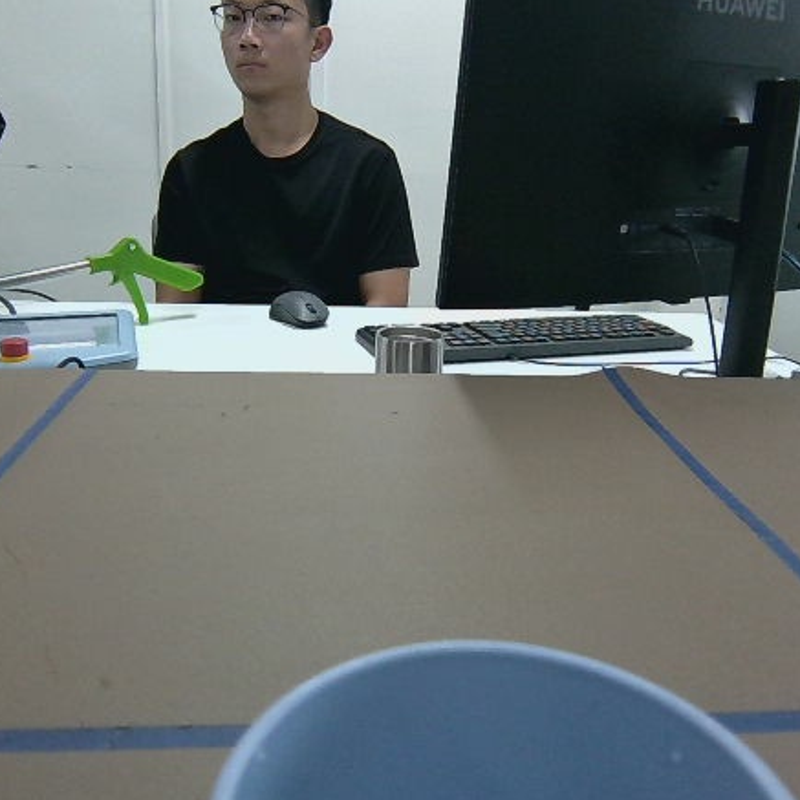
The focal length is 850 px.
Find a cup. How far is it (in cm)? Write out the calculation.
Pixel: (403, 348)
Endpoints: (376, 349), (443, 349)
Apparent size = 443 - 376 = 67 px
Actual size ~ 5.6 cm
Depth = focal length * actual size / apparent size = 850 * 5.6 / 67 = 71.0 cm
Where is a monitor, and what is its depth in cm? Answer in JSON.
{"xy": [610, 70], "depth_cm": 70.5}
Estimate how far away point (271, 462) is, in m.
0.487
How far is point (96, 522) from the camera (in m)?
0.411
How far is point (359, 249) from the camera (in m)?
1.501
